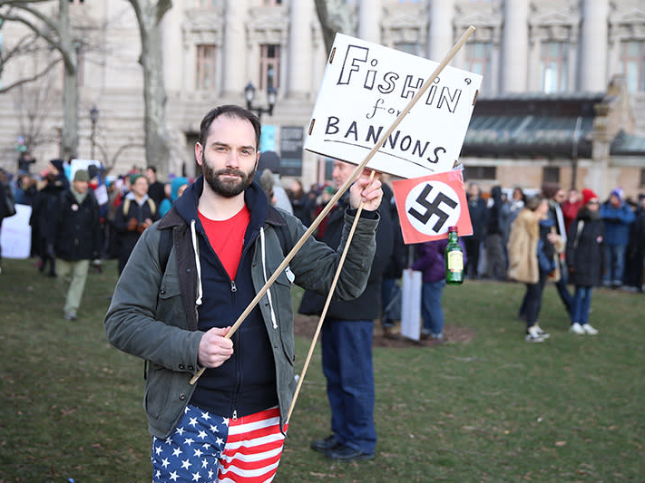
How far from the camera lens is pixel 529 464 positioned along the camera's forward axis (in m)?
5.80

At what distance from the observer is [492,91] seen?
47.4 meters

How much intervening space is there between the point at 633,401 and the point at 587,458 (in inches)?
76.8

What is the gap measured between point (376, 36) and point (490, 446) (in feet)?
146

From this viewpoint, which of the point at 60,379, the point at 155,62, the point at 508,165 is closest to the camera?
the point at 60,379

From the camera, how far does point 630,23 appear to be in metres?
45.1

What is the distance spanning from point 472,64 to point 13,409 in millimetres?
44738

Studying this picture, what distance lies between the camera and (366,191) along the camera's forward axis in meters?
3.32

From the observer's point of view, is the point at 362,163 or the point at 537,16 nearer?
the point at 362,163

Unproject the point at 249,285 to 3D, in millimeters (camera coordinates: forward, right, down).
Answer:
(3165, -284, 174)

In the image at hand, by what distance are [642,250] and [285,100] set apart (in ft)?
113

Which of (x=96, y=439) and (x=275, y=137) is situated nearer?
(x=96, y=439)

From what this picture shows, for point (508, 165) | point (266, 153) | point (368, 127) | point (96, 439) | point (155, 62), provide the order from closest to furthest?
point (368, 127) → point (96, 439) → point (266, 153) → point (155, 62) → point (508, 165)

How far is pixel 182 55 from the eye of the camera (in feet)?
168

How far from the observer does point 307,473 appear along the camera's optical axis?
544 centimetres

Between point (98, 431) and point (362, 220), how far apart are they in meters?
3.58

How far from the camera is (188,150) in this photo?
49277 millimetres

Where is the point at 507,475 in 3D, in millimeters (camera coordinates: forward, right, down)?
(5553, 1273, 1610)

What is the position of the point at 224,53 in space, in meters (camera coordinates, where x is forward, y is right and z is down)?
(50.51, -6.11, -11.71)

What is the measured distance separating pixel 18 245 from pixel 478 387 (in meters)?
13.0

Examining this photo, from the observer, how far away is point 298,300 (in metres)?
14.0

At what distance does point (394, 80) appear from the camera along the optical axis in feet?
12.5
